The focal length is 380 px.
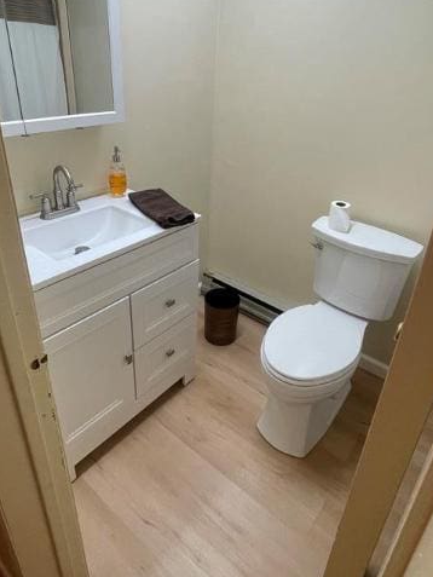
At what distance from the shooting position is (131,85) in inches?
61.3

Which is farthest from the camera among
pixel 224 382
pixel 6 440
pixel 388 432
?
pixel 224 382

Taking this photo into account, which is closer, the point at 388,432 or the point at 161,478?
the point at 388,432

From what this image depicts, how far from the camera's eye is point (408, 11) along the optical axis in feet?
4.24

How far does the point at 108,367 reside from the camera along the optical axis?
1.39 meters

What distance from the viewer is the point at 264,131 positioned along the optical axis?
184 cm

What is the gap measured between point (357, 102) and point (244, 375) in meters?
1.34

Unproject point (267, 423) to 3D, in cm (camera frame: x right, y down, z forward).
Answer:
(20, 53, 163)

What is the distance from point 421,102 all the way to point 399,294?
76 cm

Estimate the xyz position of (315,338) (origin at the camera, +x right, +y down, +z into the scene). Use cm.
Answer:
(38, 18, 153)

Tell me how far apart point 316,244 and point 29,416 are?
132 cm

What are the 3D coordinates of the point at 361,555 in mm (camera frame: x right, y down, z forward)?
(224, 407, 663)

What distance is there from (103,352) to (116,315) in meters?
0.14

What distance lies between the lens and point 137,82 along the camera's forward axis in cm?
157

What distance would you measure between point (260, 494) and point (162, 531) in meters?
0.36

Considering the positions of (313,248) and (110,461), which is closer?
(110,461)

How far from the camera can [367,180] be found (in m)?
1.63

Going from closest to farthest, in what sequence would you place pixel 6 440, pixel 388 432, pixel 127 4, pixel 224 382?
pixel 388 432, pixel 6 440, pixel 127 4, pixel 224 382

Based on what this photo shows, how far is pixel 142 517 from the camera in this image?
1402mm

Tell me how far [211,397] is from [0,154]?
1.50 meters

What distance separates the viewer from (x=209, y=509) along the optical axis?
143 centimetres

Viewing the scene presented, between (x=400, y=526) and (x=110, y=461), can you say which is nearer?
(x=400, y=526)

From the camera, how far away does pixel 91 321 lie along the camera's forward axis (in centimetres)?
125
